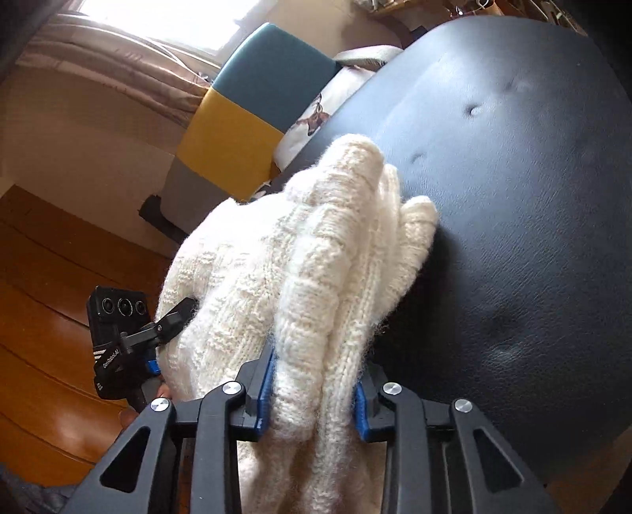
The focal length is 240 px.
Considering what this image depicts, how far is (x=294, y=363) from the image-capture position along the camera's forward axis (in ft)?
0.280

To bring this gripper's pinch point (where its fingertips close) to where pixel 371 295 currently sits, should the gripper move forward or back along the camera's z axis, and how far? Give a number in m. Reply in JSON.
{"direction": "back", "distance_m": 0.034}

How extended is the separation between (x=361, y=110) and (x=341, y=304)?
320 millimetres

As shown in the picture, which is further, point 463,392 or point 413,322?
point 413,322

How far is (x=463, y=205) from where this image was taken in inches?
4.78

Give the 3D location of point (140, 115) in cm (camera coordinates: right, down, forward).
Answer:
(-92.1, -87.5, 85.3)

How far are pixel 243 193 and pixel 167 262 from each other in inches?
41.66

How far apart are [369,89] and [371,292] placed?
36.6 cm

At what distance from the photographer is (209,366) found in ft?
0.367

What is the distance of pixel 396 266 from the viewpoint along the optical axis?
0.362 feet

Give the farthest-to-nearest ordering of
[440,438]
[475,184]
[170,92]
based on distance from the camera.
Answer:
1. [170,92]
2. [475,184]
3. [440,438]

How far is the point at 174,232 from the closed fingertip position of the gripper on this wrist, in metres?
1.375

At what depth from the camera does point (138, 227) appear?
1381 millimetres

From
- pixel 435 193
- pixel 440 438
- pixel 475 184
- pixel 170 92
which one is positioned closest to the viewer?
pixel 440 438

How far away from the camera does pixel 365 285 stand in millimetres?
97

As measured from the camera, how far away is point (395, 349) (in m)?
0.127

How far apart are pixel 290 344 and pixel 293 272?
27 mm

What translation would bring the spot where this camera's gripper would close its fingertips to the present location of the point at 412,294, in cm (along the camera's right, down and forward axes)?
(5.7, -2.6, 0.3)

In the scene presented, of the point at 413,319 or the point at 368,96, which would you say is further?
the point at 368,96

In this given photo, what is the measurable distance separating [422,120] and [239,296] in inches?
8.57

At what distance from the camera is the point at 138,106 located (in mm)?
809

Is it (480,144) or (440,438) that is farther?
(480,144)

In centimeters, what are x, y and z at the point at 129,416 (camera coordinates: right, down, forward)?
(-17.6, 13.6, 15.8)

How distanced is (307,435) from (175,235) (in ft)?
4.659

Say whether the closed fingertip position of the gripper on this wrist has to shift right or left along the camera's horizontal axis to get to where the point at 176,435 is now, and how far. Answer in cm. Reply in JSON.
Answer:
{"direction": "left", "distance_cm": 4.6}

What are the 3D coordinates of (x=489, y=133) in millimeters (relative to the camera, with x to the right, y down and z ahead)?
(125, -100, 113)

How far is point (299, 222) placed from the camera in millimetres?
107
